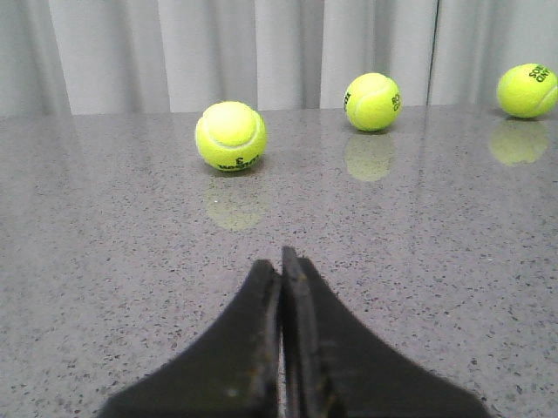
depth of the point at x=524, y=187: 14.3 inches
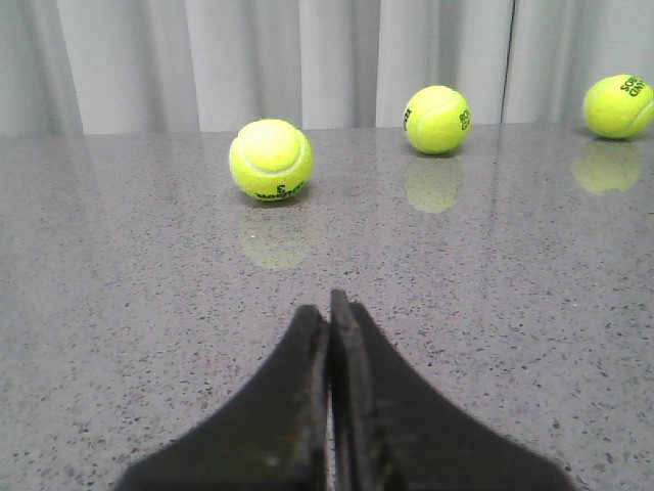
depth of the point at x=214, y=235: 14.9 inches
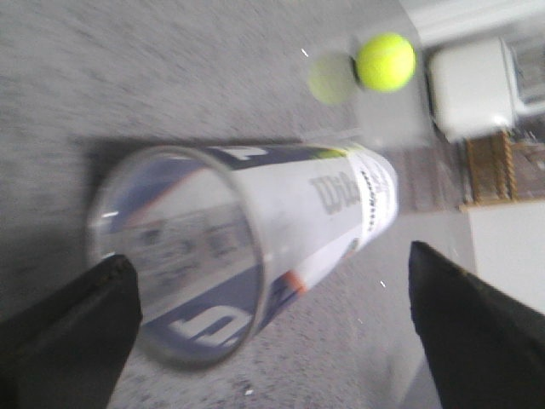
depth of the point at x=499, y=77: 41.7 inches
